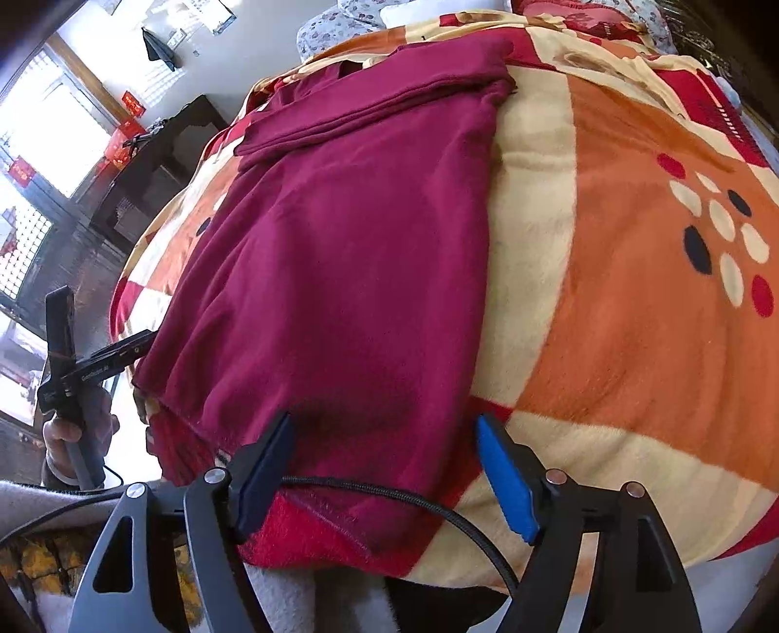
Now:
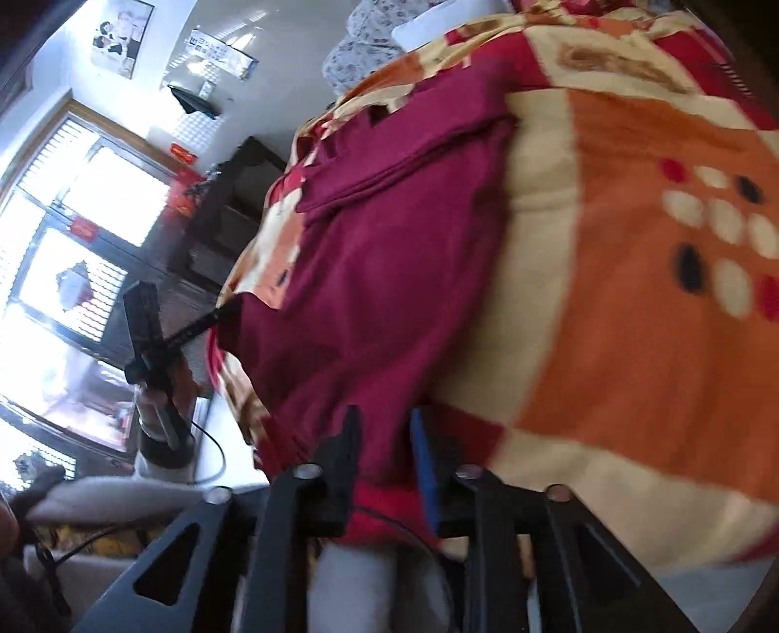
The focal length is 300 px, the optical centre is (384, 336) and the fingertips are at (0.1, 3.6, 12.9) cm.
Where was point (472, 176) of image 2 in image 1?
[459, 124]
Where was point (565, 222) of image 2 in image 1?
[564, 183]
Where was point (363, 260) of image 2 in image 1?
[305, 200]
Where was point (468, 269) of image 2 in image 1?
[452, 208]
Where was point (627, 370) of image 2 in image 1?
[647, 343]
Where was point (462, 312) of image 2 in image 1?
[440, 258]
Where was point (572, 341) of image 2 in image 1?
[583, 305]
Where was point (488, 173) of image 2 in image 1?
[479, 122]
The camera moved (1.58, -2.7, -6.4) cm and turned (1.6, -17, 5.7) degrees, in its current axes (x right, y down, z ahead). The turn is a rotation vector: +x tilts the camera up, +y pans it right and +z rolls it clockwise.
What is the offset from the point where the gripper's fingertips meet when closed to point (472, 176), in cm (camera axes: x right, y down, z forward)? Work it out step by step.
Same point in image 1: (459, 124)
Lens distortion: too large to triangulate
Depth: about 23.5 cm
Right of the camera: about 8.0 cm
Down from the camera: about -14.5 cm
From the fingertips = (right, down, depth) - fingertips = (8.0, -14.5, 23.5) - (0.1, 3.6, 12.9) = (7.9, -18.1, 10.6) cm
Is that point where the fingertips would close? no
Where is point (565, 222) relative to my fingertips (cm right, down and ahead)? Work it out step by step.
Same point in image 1: (564, 183)
Lens distortion: too large to triangulate
Depth: about 18.0 cm
Right of the camera: about 13.3 cm
Down from the camera: about -8.4 cm
From the fingertips = (right, down, depth) - fingertips = (13.3, -8.4, 18.0) - (0.1, 3.6, 12.9) = (13.2, -12.0, 5.1) cm
Is that point where the fingertips would close? no
